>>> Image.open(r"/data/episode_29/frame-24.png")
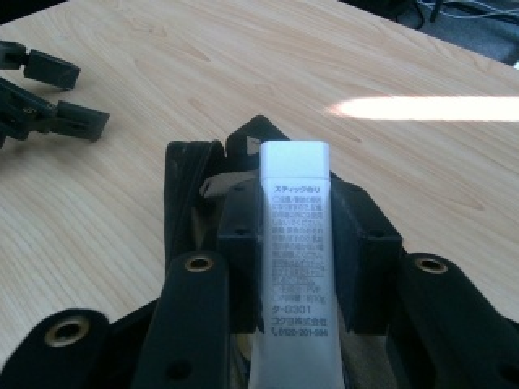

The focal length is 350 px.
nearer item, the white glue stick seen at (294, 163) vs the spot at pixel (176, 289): spot at pixel (176, 289)
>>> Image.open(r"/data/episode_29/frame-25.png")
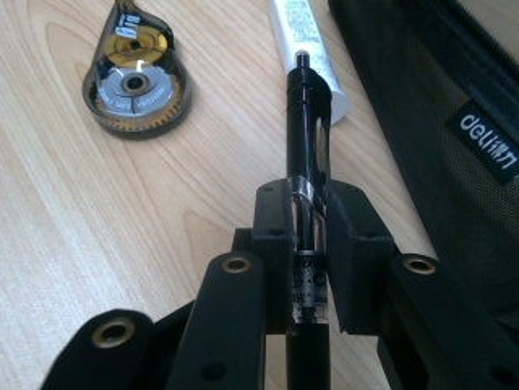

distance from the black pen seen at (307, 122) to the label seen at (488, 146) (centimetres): 5.2
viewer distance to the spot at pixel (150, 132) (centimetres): 16.6
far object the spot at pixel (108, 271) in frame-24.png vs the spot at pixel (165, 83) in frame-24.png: spot at pixel (165, 83) in frame-24.png
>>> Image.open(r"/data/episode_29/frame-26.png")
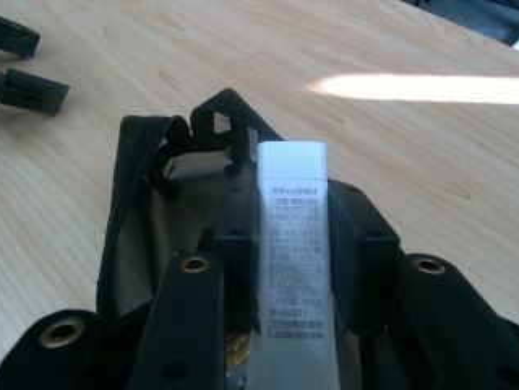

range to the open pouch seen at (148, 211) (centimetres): 21.0
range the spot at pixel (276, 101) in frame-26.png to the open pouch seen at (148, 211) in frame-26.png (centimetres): 13.0
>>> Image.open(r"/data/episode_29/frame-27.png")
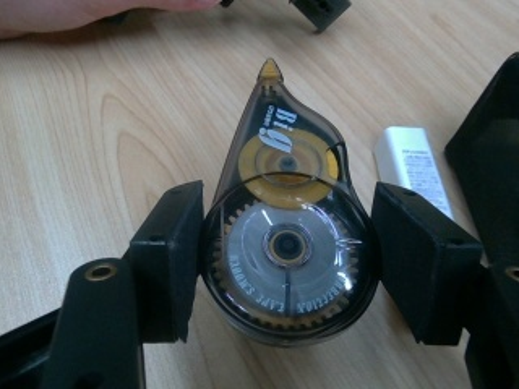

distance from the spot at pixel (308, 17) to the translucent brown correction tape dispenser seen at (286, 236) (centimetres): 17.2
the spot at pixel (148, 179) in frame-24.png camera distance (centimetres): 26.0
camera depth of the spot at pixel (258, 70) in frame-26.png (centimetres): 29.3
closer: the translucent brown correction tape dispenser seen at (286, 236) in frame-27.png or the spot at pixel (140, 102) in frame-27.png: translucent brown correction tape dispenser seen at (286, 236) in frame-27.png
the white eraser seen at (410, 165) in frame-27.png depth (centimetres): 15.4
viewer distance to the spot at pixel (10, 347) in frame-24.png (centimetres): 18.9
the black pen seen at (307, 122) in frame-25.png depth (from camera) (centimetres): 10.9
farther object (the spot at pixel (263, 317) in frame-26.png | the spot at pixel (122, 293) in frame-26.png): spot at pixel (122, 293) in frame-26.png
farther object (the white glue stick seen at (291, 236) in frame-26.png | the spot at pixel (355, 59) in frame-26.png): spot at pixel (355, 59) in frame-26.png
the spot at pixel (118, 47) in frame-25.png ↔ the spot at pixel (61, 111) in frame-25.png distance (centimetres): 4.3
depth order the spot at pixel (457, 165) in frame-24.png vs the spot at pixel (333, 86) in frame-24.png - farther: spot at pixel (333, 86) in frame-24.png
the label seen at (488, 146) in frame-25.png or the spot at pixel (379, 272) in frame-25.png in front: spot at pixel (379, 272) in frame-25.png
